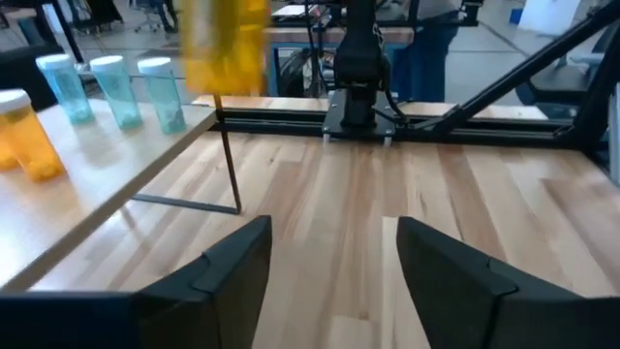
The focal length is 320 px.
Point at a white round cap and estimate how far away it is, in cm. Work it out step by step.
Position in the image: (156, 66)
Edge pixels: (138, 66), (170, 66)
Span in the image = 170 - 138 = 32 px
Actual span ≈ 2.6 cm
Depth = focal length · actual span / span in the image = 320 · 2.6 / 32 = 26.0 cm
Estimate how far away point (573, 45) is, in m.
0.427
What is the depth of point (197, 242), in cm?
37.6
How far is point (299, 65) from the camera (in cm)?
234.5
